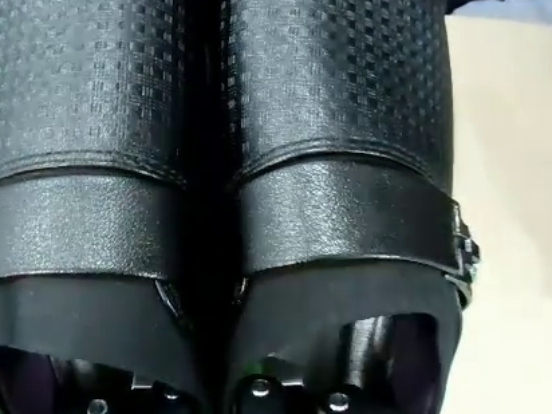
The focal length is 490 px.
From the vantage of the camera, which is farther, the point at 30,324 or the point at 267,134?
the point at 267,134

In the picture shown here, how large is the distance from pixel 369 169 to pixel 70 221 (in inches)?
2.60

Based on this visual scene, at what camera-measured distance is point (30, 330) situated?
0.088 metres

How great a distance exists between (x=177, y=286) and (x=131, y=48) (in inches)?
2.23

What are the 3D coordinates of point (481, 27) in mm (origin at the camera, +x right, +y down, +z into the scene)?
(156, -131, 324)

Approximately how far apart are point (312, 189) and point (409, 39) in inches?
1.93

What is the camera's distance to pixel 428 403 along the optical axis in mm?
118

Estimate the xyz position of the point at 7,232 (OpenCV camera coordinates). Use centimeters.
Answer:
(-5.8, 0.6, 9.4)

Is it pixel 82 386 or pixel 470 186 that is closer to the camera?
pixel 82 386

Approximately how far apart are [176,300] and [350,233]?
0.040m

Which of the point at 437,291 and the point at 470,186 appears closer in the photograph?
the point at 437,291

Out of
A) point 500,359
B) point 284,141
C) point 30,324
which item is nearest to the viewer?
point 30,324

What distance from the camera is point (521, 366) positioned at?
31.7 centimetres

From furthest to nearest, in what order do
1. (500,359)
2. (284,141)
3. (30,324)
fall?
1. (500,359)
2. (284,141)
3. (30,324)

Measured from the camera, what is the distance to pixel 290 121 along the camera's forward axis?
11.1cm

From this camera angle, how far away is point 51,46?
103 mm

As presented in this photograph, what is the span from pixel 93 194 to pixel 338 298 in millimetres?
56

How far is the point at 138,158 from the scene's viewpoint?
0.105 metres

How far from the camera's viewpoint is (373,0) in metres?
0.114

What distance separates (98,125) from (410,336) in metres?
0.091

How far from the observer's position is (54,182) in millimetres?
98

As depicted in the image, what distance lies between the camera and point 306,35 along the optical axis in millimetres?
112

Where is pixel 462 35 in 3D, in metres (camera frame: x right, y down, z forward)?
(0.138, -0.123, 0.322)
